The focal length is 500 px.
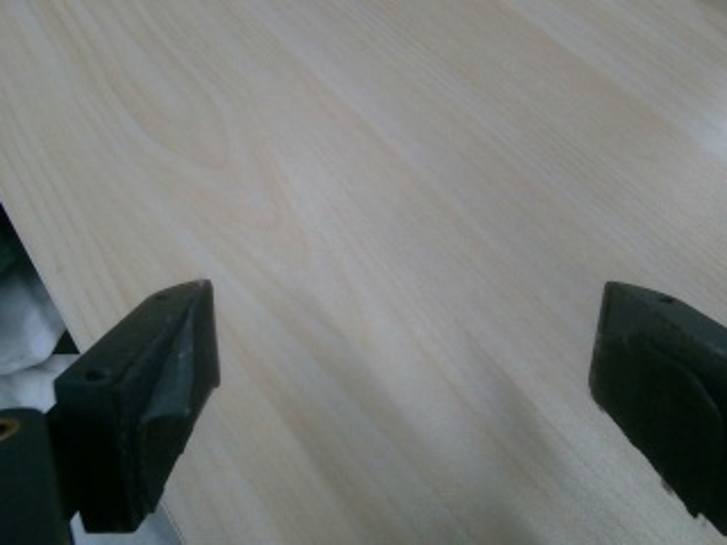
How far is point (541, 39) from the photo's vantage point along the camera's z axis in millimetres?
184

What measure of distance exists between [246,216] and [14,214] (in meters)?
0.073

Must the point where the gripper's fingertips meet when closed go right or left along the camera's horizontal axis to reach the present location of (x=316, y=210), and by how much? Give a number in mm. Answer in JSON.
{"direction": "left", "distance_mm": 22}

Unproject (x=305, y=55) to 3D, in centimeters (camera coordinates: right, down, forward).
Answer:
(-2.1, -8.0, 18.2)

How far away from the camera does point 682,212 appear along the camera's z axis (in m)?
0.152

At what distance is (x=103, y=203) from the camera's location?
15.4 cm

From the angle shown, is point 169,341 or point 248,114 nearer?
point 169,341

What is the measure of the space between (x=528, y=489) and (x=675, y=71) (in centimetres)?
15.6

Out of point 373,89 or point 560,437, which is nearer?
point 560,437

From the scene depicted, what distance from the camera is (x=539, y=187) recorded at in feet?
0.512

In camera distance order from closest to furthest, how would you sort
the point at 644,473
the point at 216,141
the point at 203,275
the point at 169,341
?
the point at 169,341 < the point at 644,473 < the point at 203,275 < the point at 216,141

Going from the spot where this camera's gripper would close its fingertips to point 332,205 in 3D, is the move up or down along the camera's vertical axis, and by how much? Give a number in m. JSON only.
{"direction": "up", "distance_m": 0.027}

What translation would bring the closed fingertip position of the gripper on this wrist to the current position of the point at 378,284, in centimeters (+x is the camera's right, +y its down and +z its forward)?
(-0.3, -0.3, 2.9)

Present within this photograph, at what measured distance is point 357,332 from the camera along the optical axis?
0.136 meters

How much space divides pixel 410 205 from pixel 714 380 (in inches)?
3.86

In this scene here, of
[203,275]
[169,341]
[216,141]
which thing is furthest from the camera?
[216,141]

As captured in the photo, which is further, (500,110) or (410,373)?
(500,110)

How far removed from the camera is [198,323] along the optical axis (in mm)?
88

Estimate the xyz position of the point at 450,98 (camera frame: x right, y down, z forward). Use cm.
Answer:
(3.0, -6.1, 17.2)

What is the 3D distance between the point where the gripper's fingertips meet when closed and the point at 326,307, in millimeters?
32

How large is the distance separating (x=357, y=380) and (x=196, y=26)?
5.96 inches

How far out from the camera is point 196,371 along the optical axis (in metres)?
0.088

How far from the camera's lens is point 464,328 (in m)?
0.136

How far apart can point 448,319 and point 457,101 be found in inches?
3.19

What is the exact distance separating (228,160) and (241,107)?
0.023 meters

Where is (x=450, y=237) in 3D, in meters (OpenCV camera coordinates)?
(0.026, -0.011, 0.148)

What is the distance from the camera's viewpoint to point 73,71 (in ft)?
0.590
